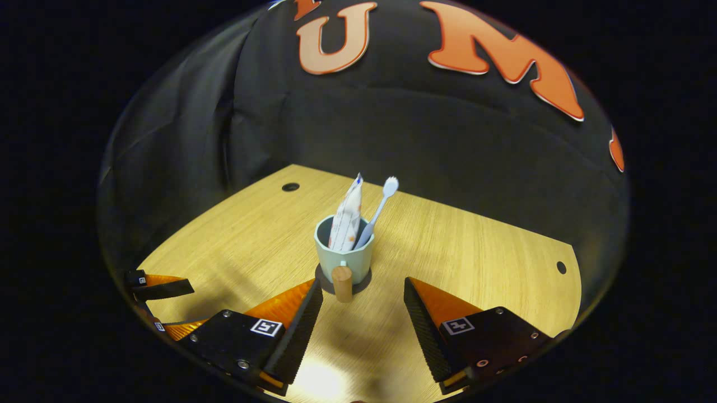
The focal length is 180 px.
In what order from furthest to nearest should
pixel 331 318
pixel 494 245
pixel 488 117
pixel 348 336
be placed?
1. pixel 494 245
2. pixel 488 117
3. pixel 331 318
4. pixel 348 336

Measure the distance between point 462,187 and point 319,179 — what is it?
464 mm

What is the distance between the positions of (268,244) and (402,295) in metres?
0.318

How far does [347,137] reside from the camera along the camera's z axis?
50.5 centimetres

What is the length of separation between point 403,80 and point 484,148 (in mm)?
263

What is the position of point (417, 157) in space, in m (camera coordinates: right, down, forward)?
(0.155, -0.148, 0.443)

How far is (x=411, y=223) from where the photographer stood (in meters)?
0.454

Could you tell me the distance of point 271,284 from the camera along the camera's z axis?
28.6 cm

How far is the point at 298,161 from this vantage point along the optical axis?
685 millimetres

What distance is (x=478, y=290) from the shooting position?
0.266 m

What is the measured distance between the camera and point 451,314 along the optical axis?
7.9 cm

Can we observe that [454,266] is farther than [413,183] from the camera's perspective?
No

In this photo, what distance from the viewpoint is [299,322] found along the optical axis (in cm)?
7.9

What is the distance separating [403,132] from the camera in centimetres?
41.5

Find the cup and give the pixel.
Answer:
[343, 257]

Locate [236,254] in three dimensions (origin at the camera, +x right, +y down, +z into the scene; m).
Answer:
(-0.287, 0.129, 0.337)

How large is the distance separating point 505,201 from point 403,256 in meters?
0.342

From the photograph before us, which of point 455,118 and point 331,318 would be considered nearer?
point 331,318
